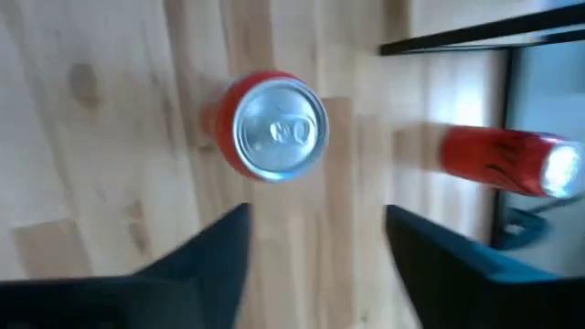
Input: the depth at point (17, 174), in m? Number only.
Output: 0.214
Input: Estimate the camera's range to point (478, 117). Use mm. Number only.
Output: 395
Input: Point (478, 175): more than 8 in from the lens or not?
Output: yes
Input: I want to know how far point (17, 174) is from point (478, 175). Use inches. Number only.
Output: 16.7
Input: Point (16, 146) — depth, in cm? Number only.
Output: 21.1
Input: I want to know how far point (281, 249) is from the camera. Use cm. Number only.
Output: 31.5
